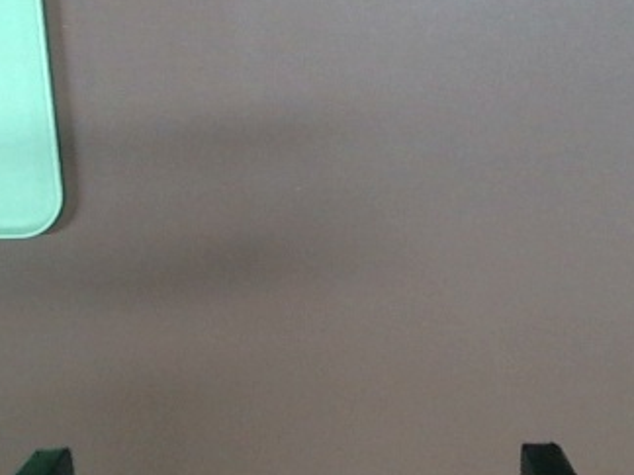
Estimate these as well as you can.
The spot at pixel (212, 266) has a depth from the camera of 611 mm.
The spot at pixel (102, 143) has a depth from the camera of 588 mm.
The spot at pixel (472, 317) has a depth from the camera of 610 mm.
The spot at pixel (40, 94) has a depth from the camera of 577 mm.
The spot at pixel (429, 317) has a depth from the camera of 613 mm.
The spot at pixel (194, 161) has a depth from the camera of 588 mm.
